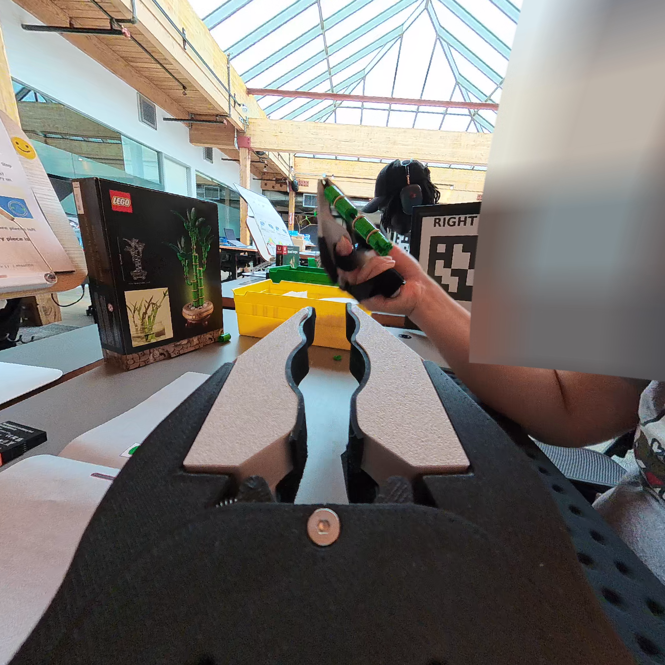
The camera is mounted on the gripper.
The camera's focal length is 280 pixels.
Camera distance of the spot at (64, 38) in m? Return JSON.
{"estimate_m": 3.622}
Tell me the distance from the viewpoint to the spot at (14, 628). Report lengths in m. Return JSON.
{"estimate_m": 0.146}
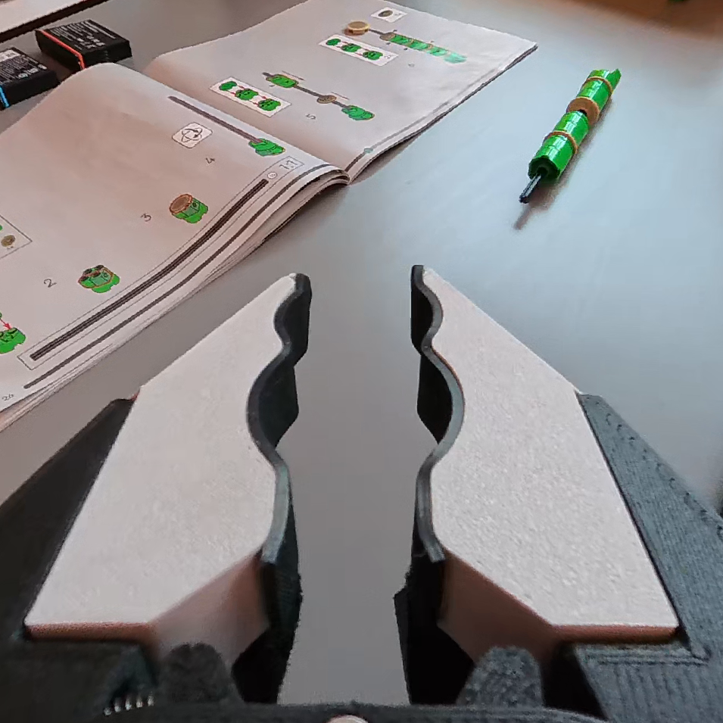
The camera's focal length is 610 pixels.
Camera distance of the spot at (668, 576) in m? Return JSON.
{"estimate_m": 0.069}
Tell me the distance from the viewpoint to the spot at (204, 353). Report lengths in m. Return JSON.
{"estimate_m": 0.105}
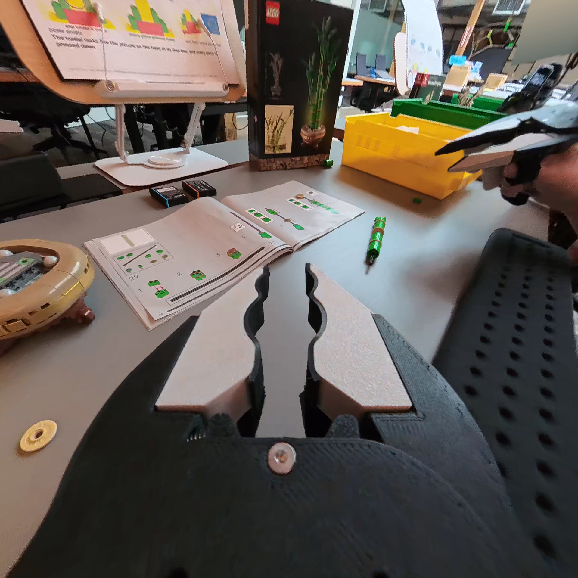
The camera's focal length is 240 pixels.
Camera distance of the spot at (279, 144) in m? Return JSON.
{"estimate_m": 0.524}
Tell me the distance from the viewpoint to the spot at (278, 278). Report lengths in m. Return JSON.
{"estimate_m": 0.289}
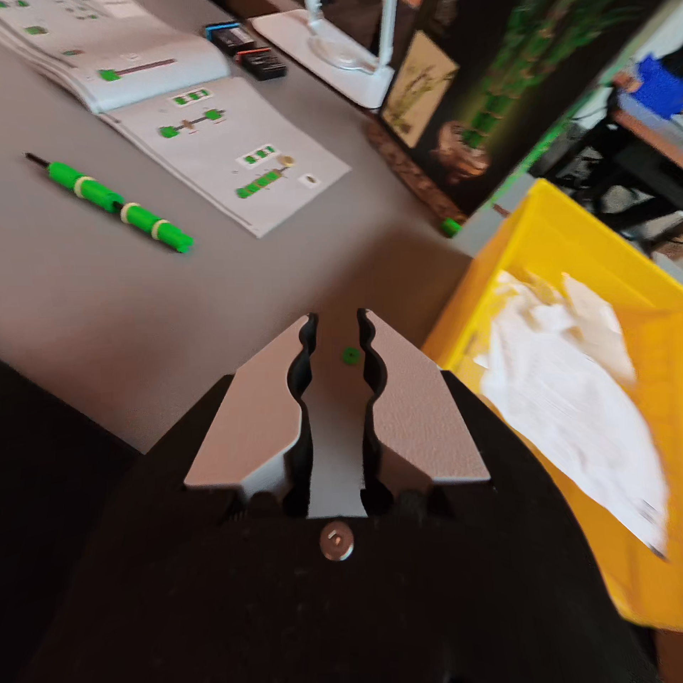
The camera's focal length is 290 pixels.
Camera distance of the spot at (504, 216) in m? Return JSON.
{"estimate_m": 0.439}
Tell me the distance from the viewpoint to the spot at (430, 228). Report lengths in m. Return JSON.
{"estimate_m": 0.367}
